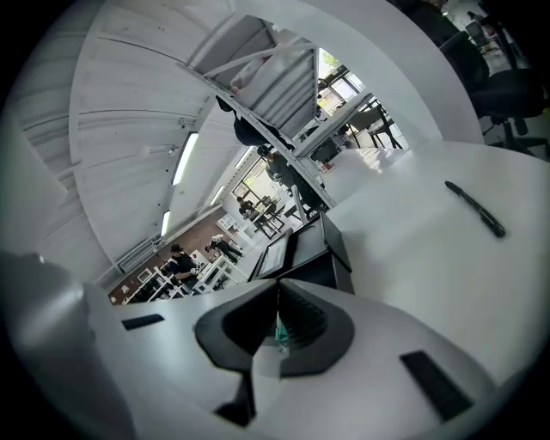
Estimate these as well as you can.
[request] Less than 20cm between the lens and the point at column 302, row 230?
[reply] Nope
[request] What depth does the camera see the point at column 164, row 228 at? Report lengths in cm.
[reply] About 291.0cm
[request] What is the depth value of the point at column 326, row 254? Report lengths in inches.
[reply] About 8.3in
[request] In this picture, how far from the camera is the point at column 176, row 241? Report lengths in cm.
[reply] About 394.0cm
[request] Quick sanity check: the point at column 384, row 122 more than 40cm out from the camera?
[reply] Yep
